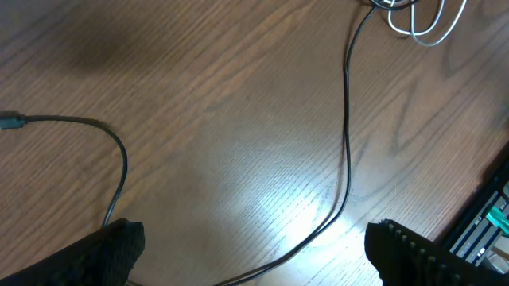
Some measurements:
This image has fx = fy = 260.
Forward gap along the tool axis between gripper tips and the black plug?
7.5 in
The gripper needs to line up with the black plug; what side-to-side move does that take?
Left: 10.5 in
